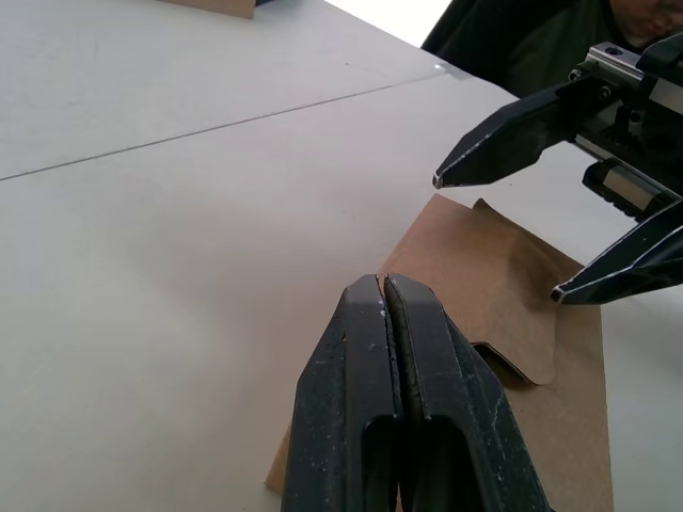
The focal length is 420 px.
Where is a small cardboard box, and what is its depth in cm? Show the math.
Pixel: (492, 272)
Endpoints: (430, 201), (609, 445)
Span in the image = sqrt((609 - 430)^2 + (445 - 201)^2) = 303 px
Real span: about 9.7 cm
Depth = focal length * real span / span in the image = 420 * 9.7 / 303 = 13.4 cm
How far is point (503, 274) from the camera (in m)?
0.130
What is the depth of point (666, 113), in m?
0.142
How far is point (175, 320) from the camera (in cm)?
17.4
